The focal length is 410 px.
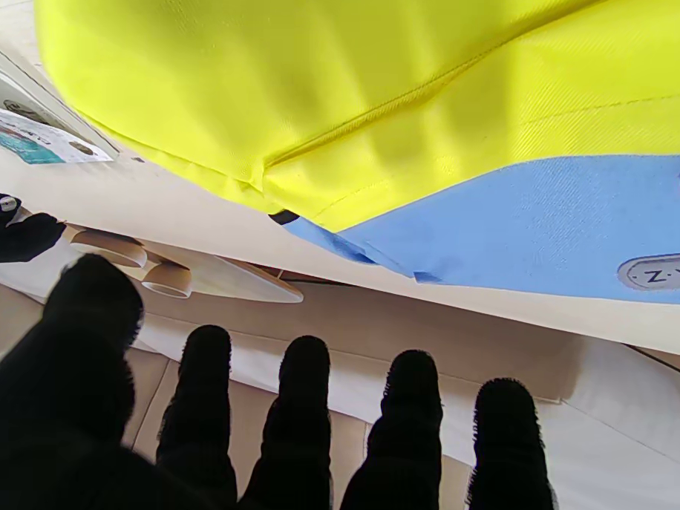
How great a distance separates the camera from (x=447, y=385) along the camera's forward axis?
498 millimetres

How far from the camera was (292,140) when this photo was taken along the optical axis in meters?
0.207

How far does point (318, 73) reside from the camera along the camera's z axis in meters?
0.172

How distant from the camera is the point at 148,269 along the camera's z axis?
751mm

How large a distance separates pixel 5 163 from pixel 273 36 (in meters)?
0.651

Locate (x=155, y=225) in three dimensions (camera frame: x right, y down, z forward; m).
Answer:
(-0.283, -0.045, 0.596)

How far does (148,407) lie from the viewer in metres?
0.624

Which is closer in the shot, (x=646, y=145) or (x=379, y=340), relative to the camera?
(x=646, y=145)

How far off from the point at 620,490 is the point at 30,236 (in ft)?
2.287

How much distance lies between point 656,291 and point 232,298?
0.572 meters

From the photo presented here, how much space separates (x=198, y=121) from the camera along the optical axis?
19.1 centimetres

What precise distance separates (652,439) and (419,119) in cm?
47.1

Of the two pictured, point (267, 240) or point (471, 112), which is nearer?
point (471, 112)

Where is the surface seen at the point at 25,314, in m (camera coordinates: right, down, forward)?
(-0.680, 0.128, 0.803)

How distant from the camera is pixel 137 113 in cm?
18.3

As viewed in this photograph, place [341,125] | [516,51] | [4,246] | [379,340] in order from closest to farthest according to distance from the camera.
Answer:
[516,51] < [341,125] < [4,246] < [379,340]

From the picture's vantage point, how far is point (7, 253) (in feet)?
1.375

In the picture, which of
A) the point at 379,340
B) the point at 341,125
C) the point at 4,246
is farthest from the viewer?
the point at 379,340

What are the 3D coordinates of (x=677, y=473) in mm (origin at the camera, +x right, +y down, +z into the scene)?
(340, 222, 436)

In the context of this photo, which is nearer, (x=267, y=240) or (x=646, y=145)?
(x=646, y=145)

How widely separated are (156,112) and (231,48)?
53mm

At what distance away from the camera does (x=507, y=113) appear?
0.543 feet

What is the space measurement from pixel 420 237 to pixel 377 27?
0.474 feet
